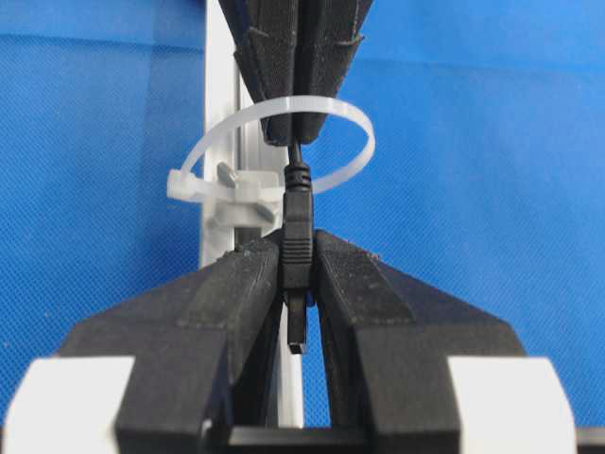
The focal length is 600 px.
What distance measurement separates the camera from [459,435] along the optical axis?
0.199 ft

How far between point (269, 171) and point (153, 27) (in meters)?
0.109

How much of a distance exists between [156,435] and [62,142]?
188 mm

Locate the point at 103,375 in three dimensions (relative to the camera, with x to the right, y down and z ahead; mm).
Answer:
(-21, 17, 67)

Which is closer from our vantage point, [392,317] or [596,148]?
[392,317]

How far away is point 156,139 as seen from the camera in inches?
9.15

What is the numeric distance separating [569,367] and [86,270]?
0.168 meters

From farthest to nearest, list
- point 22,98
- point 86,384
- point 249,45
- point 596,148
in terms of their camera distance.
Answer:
point 596,148 → point 22,98 → point 249,45 → point 86,384

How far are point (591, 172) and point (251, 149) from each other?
15.1cm

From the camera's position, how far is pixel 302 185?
15.9 centimetres

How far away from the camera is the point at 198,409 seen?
0.205ft

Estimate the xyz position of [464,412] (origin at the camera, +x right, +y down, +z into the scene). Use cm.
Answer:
(1.8, 2.0, 6.2)

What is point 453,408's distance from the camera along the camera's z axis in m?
0.063

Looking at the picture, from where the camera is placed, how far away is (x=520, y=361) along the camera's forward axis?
0.224 ft

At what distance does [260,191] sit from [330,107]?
45mm

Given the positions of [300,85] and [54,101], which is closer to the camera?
[300,85]

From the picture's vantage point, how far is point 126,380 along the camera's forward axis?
0.217 feet

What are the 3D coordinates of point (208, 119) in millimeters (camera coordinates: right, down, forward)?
(-30, -37, 215)

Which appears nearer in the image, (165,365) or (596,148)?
(165,365)

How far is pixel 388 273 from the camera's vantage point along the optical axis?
106mm

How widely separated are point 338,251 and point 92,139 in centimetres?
13.7

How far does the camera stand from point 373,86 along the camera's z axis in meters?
0.263

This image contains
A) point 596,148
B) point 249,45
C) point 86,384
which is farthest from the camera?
point 596,148
